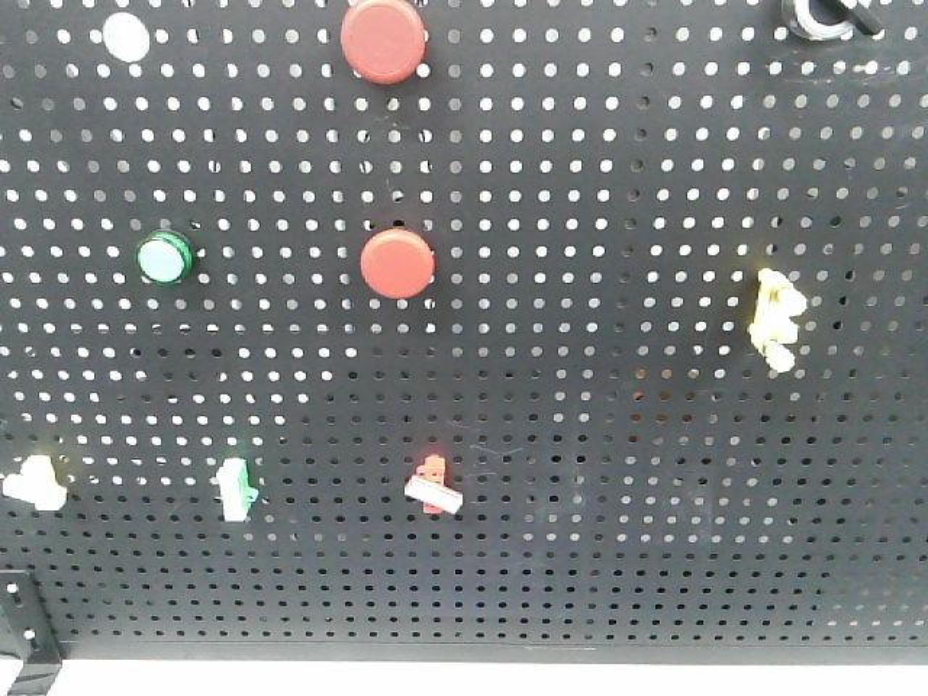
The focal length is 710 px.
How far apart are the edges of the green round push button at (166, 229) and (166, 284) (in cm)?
3.0
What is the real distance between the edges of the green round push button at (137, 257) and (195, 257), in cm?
3.2
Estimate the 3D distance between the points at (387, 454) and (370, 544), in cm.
7.6
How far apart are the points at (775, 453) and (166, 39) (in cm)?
42.1
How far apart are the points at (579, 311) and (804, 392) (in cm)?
15.1
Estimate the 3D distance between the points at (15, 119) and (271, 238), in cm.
13.9
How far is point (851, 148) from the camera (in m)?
0.372
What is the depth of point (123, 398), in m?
0.441
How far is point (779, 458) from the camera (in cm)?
45.6
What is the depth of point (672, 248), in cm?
39.5
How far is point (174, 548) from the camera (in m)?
0.496
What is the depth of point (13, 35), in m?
0.350
